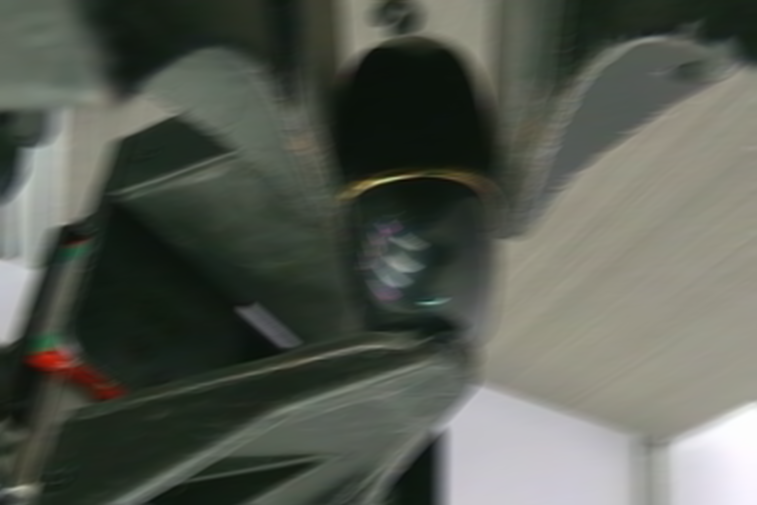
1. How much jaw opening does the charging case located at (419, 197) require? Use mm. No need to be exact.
22mm.
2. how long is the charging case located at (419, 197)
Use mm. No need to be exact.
43mm.
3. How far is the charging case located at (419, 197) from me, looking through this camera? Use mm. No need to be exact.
103mm.
